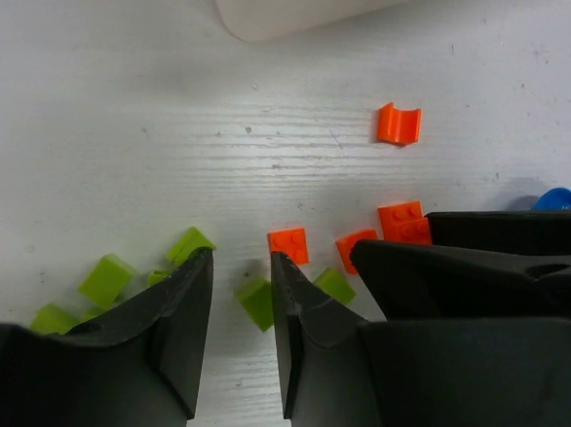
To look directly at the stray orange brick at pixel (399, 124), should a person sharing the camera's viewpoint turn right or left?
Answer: right
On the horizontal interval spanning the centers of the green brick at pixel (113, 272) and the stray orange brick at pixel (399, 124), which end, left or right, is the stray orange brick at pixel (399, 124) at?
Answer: right
